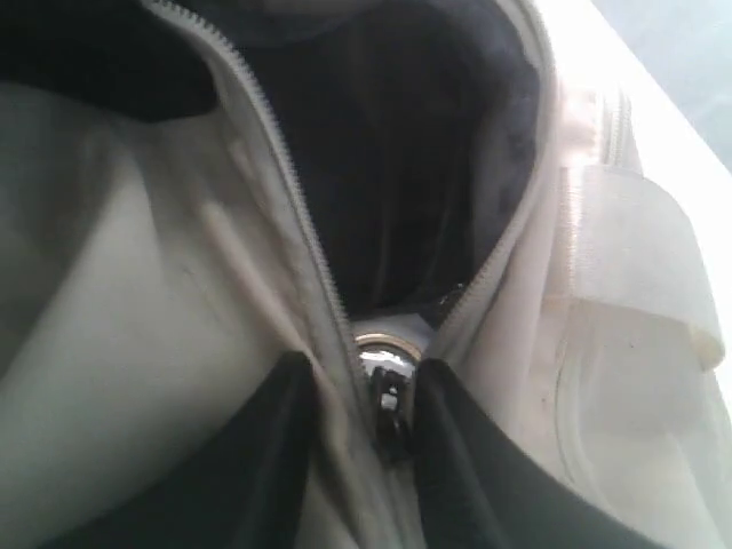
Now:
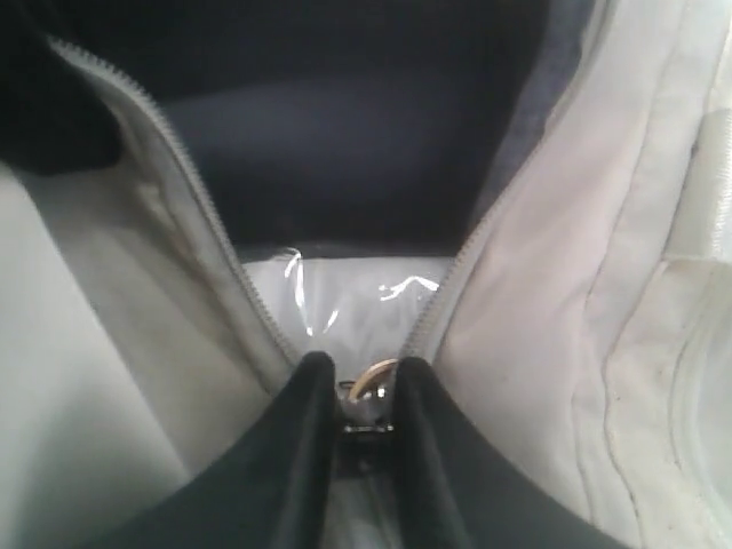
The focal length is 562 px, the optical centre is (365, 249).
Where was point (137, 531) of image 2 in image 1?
on the gripper
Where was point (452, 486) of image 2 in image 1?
on the gripper
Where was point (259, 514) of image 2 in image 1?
on the gripper
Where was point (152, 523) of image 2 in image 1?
on the gripper
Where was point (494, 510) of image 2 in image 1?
on the gripper
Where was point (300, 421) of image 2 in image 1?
on the gripper
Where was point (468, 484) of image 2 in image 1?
on the gripper
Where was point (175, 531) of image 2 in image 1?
on the gripper
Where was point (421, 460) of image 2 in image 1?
on the gripper
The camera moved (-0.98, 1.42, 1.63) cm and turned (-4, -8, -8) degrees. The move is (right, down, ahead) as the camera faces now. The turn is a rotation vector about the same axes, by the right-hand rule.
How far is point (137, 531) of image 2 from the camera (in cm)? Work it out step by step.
Same point in image 1: it moves with the camera, so can't triangulate
Depth by eye: about 5.9 cm
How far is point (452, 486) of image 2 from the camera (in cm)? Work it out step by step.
Same point in image 1: it moves with the camera, so can't triangulate
Depth by eye: about 7.3 cm
